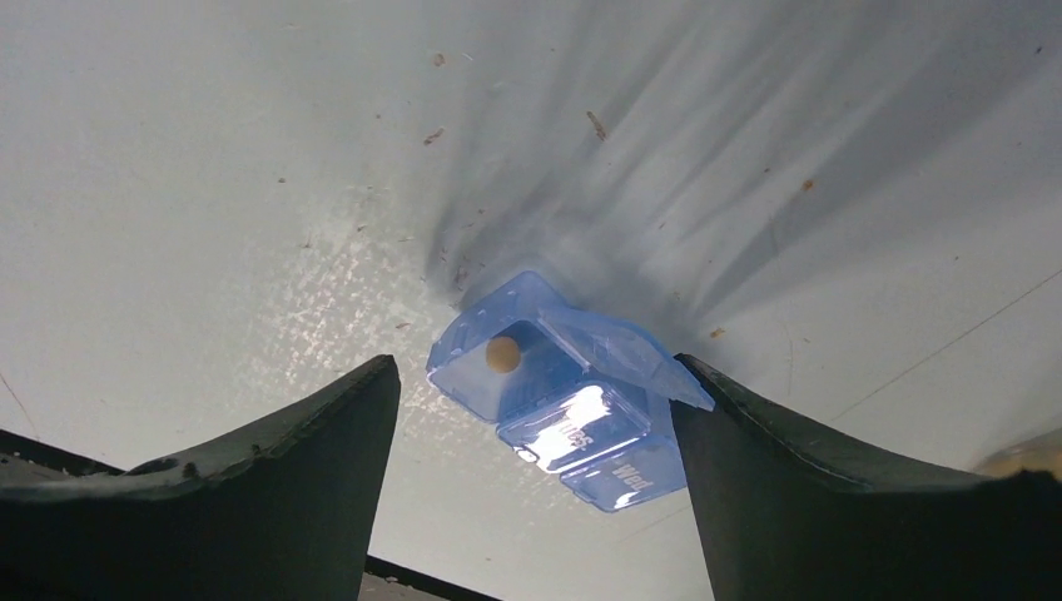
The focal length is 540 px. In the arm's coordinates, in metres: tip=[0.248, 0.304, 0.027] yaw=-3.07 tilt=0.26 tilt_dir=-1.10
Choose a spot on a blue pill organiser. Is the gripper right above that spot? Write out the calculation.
Blue pill organiser: at (555, 369)
Going straight down, the gripper lands at: (533, 364)
Error right in the picture ≈ 0.006 m
Error up in the picture ≈ 0.001 m
Picture right, in the arm's axes = (cos(yaw), sin(yaw)) = (cos(-3.07), sin(-3.07)) = (-0.997, -0.072)
Picture up, in the arm's axes = (-sin(yaw), cos(yaw)) = (0.072, -0.997)
Move = error right · picture right + error up · picture up = 0.006 · (-0.997, -0.072) + 0.001 · (0.072, -0.997) = (-0.006, -0.001) m
Target = tip + move = (0.248, 0.304) + (-0.006, -0.001) = (0.242, 0.303) m
Length of the move = √((-0.006)² + (-0.001)²) = 0.006 m
Lined up (within 0.02 m)? 0.006 < 0.02, so yes
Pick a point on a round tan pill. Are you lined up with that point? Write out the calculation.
Round tan pill: at (502, 349)
Going straight down, the gripper lands at: (533, 364)
Error right in the picture ≈ -0.009 m
Error up in the picture ≈ 0.000 m
Picture right, in the arm's axes = (cos(yaw), sin(yaw)) = (cos(-3.07), sin(-3.07)) = (-0.997, -0.072)
Picture up, in the arm's axes = (-sin(yaw), cos(yaw)) = (0.072, -0.997)
Move = error right · picture right + error up · picture up = -0.009 · (-0.997, -0.072) + 0.000 · (0.072, -0.997) = (0.009, 0.001) m
Target = tip + move = (0.248, 0.304) + (0.009, 0.001) = (0.257, 0.305) m
Length of the move = √(0.009² + 0.001²) = 0.009 m
Lined up (within 0.02 m)? 0.009 < 0.02, so yes
